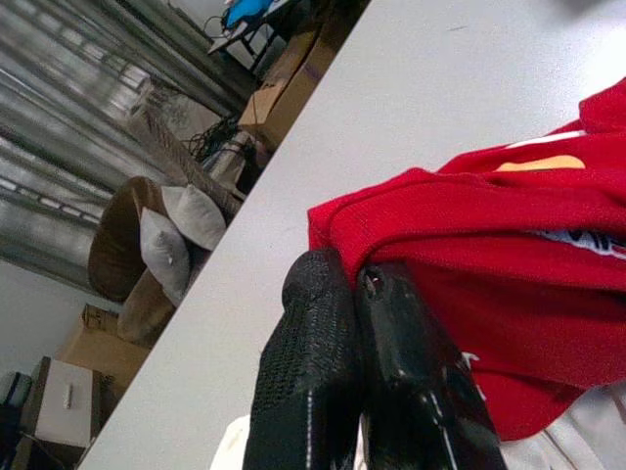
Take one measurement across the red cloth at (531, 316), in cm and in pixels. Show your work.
Physical size ≈ 13.7 cm
Edges: (464, 155), (568, 405)
Size in pixels = √((568 − 464)² + (405 − 155)²) = 271 px
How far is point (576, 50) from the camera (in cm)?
30.8
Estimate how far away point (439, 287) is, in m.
0.102
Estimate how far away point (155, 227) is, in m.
1.359
